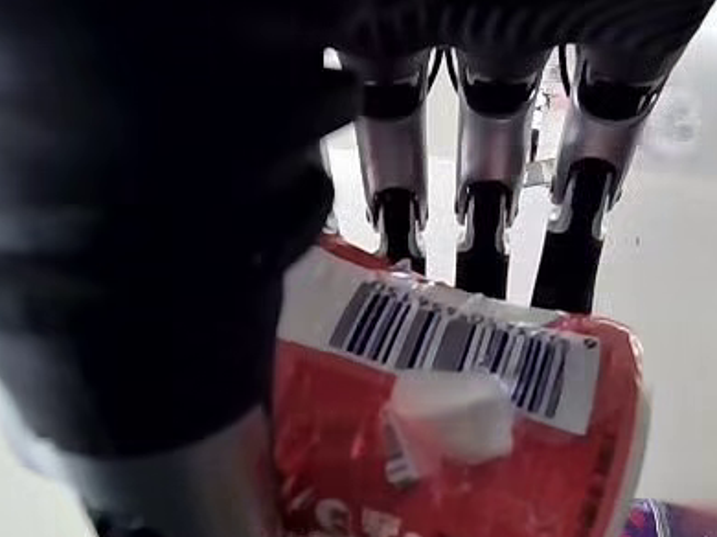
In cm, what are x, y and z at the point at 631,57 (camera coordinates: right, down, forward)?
(4.9, -3.7, 9.9)

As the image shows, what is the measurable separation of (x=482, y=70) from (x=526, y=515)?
90 millimetres

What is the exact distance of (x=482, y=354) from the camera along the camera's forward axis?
0.307 ft

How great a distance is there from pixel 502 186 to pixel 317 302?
7.3 cm

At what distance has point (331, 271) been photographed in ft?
0.349

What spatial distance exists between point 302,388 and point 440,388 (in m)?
0.023

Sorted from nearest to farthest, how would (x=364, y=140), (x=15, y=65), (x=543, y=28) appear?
1. (x=15, y=65)
2. (x=543, y=28)
3. (x=364, y=140)

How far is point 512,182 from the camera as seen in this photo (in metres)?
0.151

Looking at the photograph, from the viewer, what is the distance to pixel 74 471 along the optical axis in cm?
6.7

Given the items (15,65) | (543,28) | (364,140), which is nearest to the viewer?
(15,65)

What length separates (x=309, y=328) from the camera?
0.323 ft

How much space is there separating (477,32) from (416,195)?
0.069 meters

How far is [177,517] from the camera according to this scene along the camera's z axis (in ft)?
0.232

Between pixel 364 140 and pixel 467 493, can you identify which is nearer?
pixel 467 493

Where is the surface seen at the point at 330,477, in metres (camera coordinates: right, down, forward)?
(-0.005, 0.034, 0.088)

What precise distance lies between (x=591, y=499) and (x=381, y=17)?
75 millimetres

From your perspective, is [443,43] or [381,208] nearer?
[443,43]

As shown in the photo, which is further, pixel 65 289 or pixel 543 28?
pixel 543 28

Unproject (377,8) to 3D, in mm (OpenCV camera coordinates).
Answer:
(2, -28, 63)

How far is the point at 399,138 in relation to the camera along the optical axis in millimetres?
139

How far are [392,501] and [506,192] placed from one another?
95 millimetres

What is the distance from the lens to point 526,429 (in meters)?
0.085

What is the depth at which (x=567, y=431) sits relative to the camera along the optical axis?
0.275 feet
